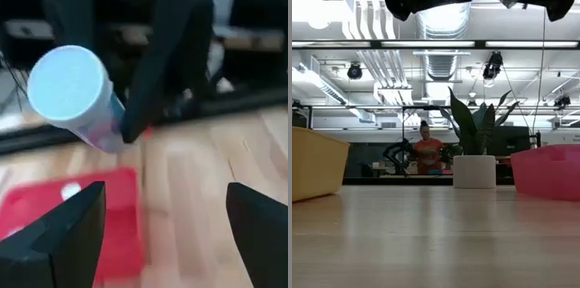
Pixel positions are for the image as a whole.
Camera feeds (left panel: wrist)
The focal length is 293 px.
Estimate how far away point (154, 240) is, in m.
0.357
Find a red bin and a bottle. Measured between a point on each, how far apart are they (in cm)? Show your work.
Red bin: at (119, 226), depth ~ 38.5 cm
Bottle: at (72, 93), depth ~ 9.0 cm
Difference across the image ~ 12.5 cm
Depth difference = 38.5 - 9.0 = 29.5 cm
Total distance = sqrt(difference across the image**2 + depth difference**2) = sqrt(12.5**2 + 29.5**2) = 32.0 cm
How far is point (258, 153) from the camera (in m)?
0.439
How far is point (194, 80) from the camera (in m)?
0.166
